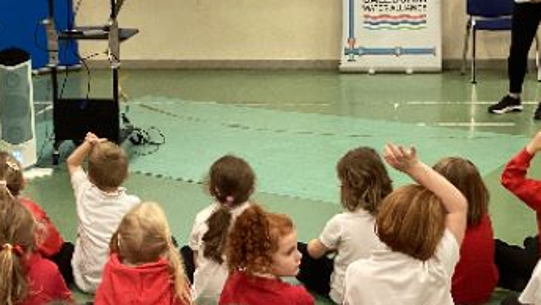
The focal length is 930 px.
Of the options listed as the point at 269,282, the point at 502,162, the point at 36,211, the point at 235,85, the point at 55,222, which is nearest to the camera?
the point at 269,282

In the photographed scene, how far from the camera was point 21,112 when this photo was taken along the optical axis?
502 centimetres

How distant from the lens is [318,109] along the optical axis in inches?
256

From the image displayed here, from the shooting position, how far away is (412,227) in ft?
8.18

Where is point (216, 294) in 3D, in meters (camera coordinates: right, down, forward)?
(-0.18, 0.48, 3.20)

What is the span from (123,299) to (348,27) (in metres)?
5.33

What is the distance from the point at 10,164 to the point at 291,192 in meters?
1.73

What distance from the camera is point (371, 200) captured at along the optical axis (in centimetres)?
310

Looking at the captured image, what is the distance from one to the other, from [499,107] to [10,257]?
4.30 metres

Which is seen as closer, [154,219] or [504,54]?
[154,219]

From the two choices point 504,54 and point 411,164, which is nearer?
point 411,164

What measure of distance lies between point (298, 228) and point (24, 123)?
1754 millimetres

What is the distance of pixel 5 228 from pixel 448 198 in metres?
1.32

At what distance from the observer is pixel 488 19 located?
7.43 metres

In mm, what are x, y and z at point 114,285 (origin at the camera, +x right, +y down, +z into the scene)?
(-453, 383, 2728)

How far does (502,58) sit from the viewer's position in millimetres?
7818

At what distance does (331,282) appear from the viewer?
3.43 meters

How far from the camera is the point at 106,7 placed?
26.4ft

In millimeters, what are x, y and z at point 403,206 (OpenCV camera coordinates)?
(350, 141, 2485)

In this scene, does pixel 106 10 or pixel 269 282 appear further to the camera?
pixel 106 10

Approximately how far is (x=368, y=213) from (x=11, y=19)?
533cm

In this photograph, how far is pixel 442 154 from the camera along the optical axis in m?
5.28

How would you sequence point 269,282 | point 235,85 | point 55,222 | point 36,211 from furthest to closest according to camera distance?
point 235,85 → point 55,222 → point 36,211 → point 269,282
